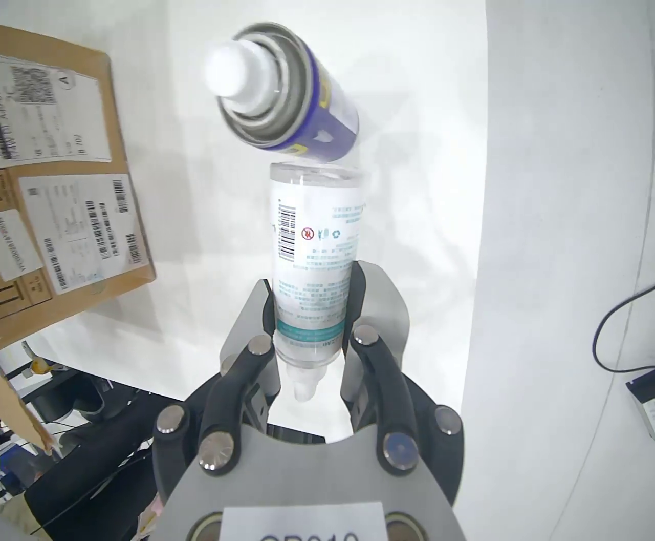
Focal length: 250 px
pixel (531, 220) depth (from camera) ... 24 in
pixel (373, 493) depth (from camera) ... 2 in
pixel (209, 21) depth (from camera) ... 7 in
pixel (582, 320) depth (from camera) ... 25 in
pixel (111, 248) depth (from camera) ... 10 in
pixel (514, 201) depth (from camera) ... 24 in
